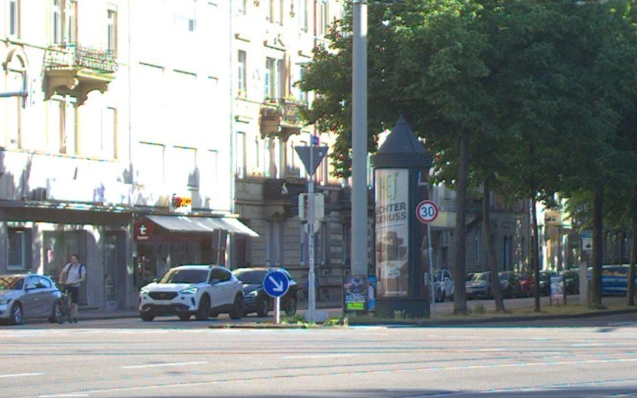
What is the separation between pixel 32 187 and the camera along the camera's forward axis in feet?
255

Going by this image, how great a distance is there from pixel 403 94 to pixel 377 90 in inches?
329

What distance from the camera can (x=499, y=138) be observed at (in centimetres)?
7377

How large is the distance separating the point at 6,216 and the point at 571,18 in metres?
19.5

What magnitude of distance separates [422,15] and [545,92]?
13.8 feet

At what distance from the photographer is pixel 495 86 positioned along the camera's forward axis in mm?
68591

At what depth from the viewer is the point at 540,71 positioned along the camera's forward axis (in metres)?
69.1

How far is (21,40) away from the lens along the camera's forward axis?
77.3 meters

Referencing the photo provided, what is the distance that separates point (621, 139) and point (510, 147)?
3.46 m

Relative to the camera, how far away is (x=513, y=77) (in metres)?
70.6

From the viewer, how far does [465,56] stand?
66131 mm

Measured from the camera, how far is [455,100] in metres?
67.7

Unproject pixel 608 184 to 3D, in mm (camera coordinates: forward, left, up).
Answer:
(78562, -9379, 456)

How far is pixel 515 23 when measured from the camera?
2716 inches

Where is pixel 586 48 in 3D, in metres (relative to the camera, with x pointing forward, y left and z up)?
(70.17, -7.74, 4.31)

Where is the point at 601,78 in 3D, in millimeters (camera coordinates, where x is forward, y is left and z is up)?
(69108, -8053, 3399)

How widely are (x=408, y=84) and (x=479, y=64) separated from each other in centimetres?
210
